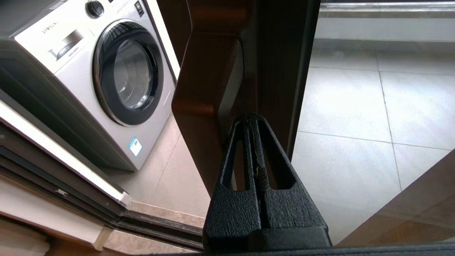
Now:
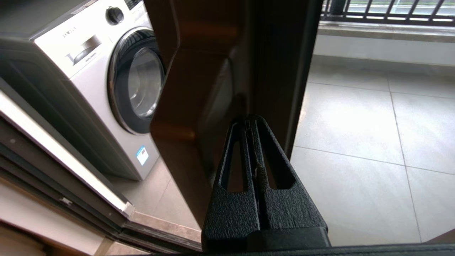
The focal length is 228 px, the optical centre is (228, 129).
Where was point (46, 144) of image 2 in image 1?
[36, 138]
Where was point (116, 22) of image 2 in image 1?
[96, 15]
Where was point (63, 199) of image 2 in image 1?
[58, 190]
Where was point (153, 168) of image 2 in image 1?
[147, 158]
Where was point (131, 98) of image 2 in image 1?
[120, 91]
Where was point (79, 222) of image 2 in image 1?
[77, 212]
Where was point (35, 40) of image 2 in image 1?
[15, 37]
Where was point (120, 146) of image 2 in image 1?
[112, 138]
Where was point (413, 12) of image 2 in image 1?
out of view
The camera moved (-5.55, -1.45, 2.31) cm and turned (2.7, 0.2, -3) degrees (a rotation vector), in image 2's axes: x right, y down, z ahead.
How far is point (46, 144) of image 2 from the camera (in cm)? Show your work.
In image 1: (36, 138)
Lens distortion: small
Corrected for the turn = (36, 138) rotated by (-2.7, -0.2, 3) degrees = (34, 139)
Shift in x = 34 - 46 = -12 px
Pixels from centre = 34 - 228 = -194 px
Depth = (focal length × move right - pixels from centre × move ahead) / shift = (228 × (-5.55) - (-194) × 2.31) / (-12) = (-1265.4 - (-448.14)) / (-12) = -817.26 / (-12) = 68.1 cm
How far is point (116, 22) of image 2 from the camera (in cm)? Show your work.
In image 1: (96, 15)
Lens distortion: small
Corrected for the turn = (96, 15) rotated by (-2.7, -0.2, 3) degrees = (104, 21)
Shift in x = 104 - 116 = -12 px
Pixels from centre = 104 - 228 = -124 px
Depth = (focal length × move right - pixels from centre × move ahead) / shift = (228 × (-5.55) - (-124) × 2.31) / (-12) = (-1265.4 - (-286.44)) / (-12) = -978.96 / (-12) = 81.6 cm
